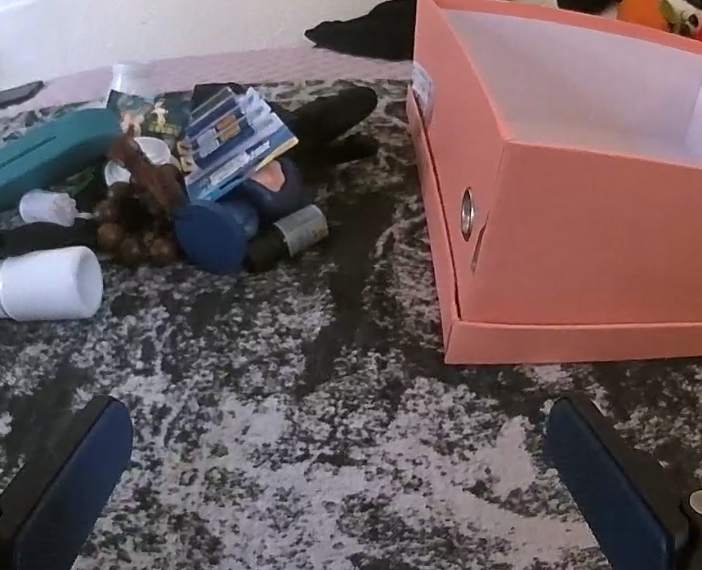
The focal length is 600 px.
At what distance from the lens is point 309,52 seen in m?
0.64

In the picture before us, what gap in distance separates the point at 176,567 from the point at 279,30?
75.5 cm

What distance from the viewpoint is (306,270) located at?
0.31m

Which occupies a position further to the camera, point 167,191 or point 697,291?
point 167,191

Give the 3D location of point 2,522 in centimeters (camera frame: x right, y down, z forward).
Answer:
(-4.8, 3.4, 5.2)

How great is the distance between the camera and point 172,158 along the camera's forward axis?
0.37 m

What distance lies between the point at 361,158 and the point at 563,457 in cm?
32.0

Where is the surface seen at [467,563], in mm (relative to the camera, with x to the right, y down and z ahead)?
(48, 114, 180)

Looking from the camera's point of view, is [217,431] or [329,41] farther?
[329,41]

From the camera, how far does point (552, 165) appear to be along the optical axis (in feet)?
0.58

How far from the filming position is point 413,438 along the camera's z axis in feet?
0.74

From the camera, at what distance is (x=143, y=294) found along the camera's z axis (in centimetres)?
29.0

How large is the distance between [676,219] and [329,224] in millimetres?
224

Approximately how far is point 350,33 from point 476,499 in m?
0.63

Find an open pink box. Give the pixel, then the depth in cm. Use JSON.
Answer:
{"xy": [638, 193], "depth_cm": 18.1}

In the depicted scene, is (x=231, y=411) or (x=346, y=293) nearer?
(x=231, y=411)

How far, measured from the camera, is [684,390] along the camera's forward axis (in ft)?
0.78

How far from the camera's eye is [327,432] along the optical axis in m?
0.23
